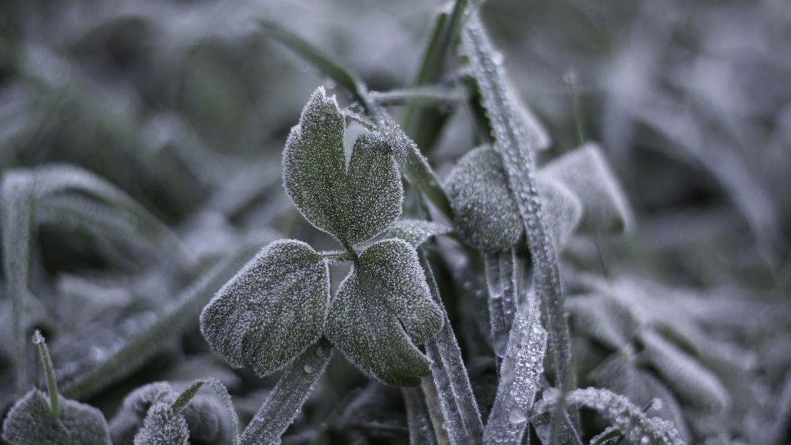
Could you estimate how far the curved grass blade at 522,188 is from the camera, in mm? 132
